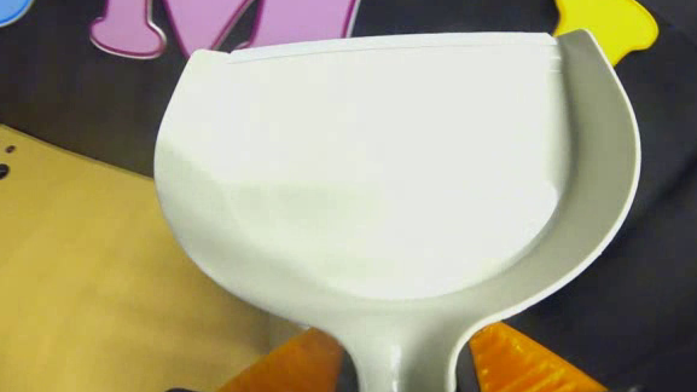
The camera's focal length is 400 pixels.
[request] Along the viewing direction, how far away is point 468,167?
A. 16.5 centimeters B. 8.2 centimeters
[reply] A
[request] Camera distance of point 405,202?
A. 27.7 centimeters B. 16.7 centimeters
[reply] B
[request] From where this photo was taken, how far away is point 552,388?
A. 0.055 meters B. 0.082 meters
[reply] B
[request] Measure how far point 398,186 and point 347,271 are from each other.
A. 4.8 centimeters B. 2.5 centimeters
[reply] A
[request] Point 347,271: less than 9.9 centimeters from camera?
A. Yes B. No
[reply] B
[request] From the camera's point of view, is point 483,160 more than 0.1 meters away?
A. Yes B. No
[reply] A
